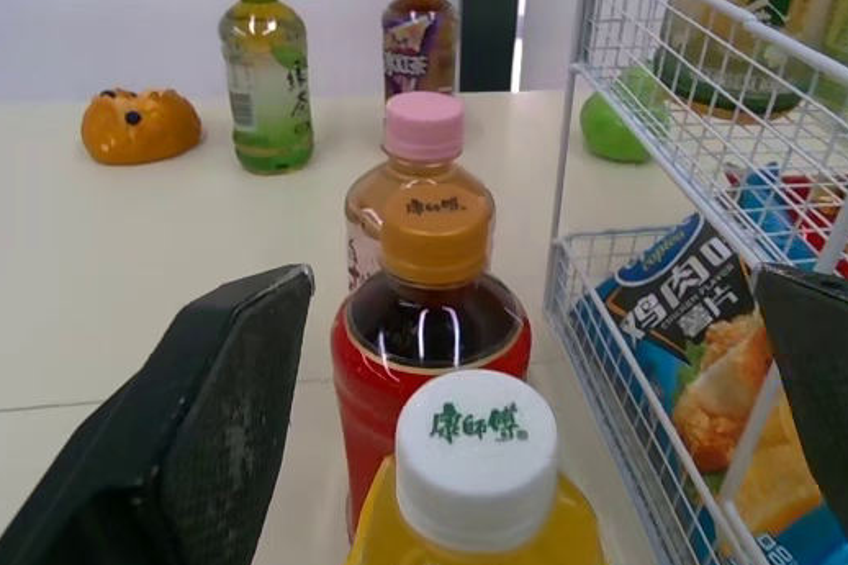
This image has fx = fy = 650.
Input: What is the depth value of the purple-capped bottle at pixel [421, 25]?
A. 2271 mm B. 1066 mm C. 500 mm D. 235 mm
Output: C
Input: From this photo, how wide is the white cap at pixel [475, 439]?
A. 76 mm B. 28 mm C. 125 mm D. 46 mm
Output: B
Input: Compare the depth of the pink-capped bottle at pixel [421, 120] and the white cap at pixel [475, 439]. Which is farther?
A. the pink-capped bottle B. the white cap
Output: A
